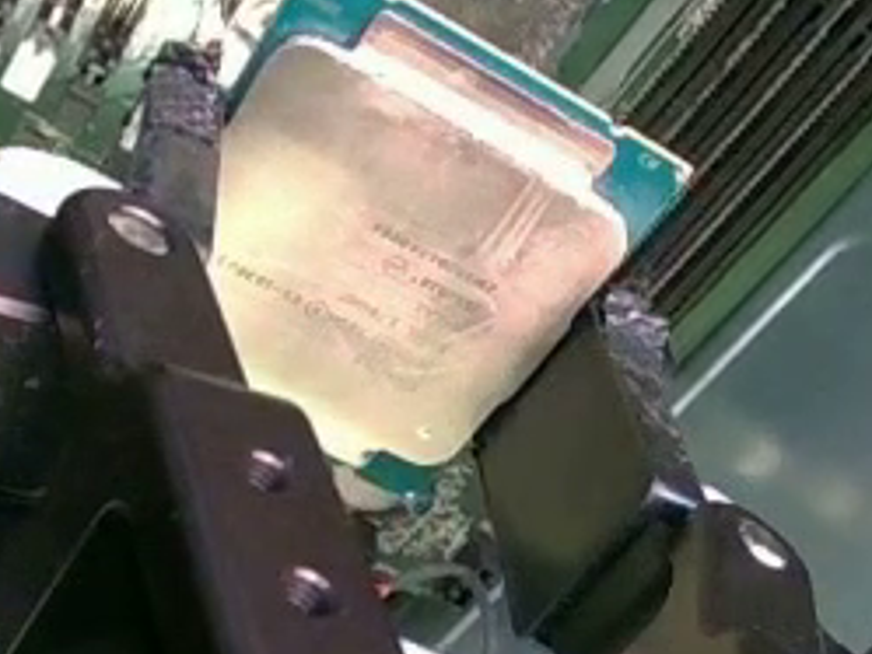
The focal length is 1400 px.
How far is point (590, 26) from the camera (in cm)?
25.1
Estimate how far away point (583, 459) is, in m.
0.14
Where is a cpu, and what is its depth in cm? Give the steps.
Position in the image: (418, 246)
Edge pixels: (222, 131), (559, 339)
Size in the image = sqrt((559 - 222)^2 + (339 - 131)^2) = 396 px
Real size ≈ 4.2 cm
Distance = focal length * real size / size in the image = 1400 * 4.2 / 396 = 14.8 cm
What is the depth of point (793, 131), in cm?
25.9
